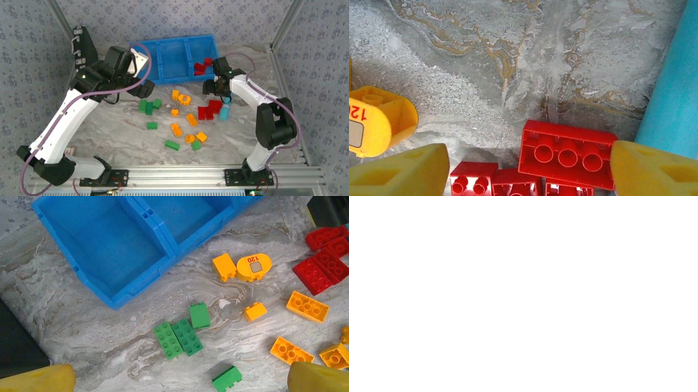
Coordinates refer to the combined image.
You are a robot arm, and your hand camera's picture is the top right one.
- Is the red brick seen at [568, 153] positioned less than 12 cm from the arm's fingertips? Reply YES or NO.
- YES
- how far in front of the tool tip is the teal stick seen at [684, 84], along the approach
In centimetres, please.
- 4.4 cm
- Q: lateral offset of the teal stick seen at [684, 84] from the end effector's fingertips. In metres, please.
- Right 0.090 m
